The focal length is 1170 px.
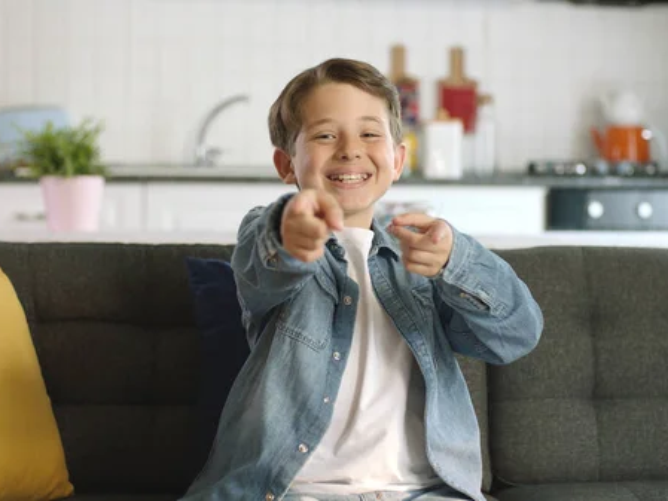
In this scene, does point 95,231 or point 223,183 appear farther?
point 223,183

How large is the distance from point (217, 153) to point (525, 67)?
149 centimetres

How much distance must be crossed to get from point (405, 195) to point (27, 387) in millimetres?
2861

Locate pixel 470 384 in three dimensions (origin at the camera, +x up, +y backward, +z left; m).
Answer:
(-0.24, -2.06, -0.24)

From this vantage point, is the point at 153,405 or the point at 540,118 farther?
the point at 540,118

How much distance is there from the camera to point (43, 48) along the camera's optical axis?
203 inches

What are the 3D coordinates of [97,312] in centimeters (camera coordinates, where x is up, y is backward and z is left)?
(-11, -212, 43)

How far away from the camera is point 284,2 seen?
208 inches

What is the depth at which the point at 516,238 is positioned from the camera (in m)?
2.51

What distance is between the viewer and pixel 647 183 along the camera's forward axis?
187 inches

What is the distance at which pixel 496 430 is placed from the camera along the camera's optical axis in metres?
2.10

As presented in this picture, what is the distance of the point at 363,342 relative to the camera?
168 cm

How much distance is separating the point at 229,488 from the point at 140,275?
0.62 m

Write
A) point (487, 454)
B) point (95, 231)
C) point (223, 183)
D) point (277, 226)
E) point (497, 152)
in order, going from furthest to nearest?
point (497, 152)
point (223, 183)
point (95, 231)
point (487, 454)
point (277, 226)

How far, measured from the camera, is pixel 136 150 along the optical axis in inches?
206

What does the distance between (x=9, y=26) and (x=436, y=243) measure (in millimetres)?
4098

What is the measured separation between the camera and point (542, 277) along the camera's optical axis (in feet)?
7.05

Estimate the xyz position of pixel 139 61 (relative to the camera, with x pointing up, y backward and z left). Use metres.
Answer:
(0.84, -5.21, 0.87)

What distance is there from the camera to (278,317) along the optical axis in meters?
1.67

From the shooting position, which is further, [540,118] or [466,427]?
[540,118]

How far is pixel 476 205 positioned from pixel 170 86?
1525mm

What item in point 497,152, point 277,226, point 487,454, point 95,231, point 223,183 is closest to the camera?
point 277,226

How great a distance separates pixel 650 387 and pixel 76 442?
1043 mm
